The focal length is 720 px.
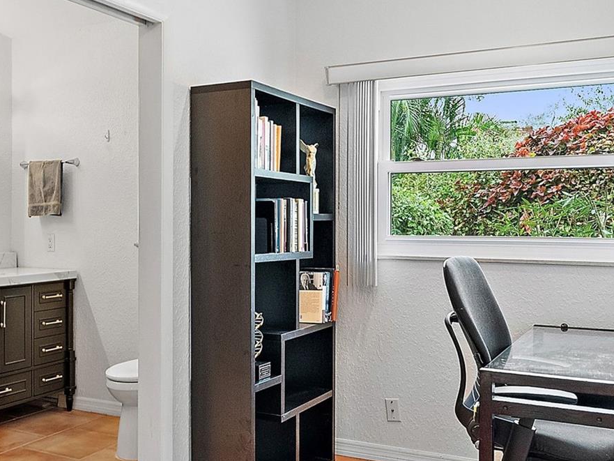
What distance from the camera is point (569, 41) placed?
3.36 metres

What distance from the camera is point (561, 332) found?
3208mm

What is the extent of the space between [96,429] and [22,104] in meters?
2.24

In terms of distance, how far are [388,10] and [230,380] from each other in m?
2.04

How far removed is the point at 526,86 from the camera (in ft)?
11.7

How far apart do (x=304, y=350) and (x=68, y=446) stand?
1.44m

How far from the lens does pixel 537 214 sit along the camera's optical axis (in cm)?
354

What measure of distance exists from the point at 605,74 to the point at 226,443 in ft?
7.85

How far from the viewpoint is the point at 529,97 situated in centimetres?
358

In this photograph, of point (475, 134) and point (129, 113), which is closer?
point (475, 134)

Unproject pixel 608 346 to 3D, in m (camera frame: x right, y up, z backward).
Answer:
(1.14, -0.44, -2.78)

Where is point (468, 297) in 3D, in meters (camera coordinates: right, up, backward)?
(0.58, -0.24, -2.62)

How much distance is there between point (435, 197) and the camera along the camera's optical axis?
3.75m

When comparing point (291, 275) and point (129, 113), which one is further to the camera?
point (129, 113)

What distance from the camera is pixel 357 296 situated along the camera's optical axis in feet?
12.4

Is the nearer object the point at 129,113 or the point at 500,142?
the point at 500,142

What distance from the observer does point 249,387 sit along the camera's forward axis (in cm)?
294

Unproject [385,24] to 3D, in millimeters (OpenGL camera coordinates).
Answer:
(399, 1053, -3742)

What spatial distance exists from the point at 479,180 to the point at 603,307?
0.84m

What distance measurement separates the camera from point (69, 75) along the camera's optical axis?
15.2 ft

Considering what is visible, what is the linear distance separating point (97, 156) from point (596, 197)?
2.93 m
